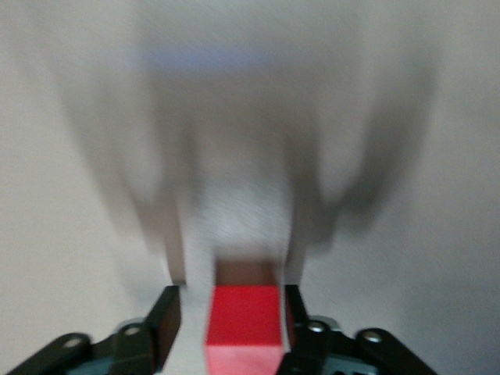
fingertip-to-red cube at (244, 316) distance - 2.6 cm.
